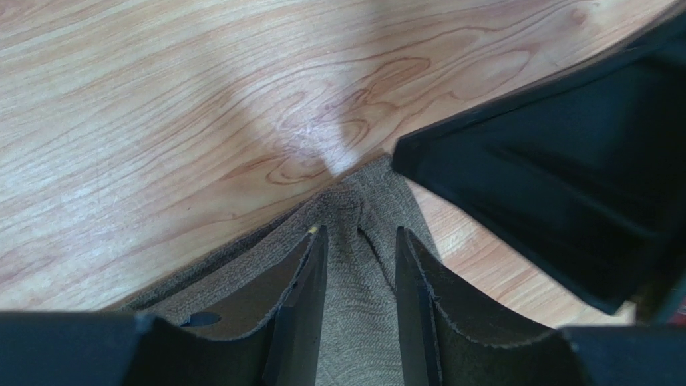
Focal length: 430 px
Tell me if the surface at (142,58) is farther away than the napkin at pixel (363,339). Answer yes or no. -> No.
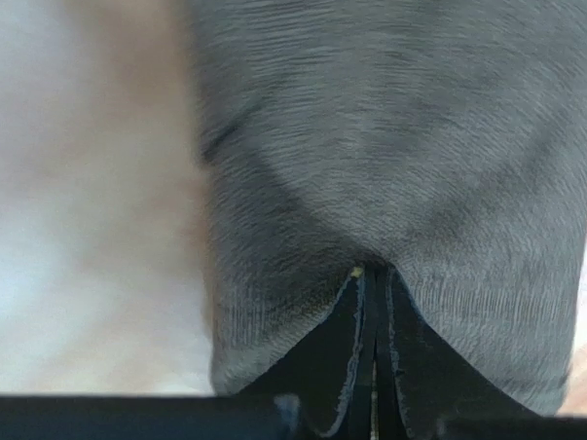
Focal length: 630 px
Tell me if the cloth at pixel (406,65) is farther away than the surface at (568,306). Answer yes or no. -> No.
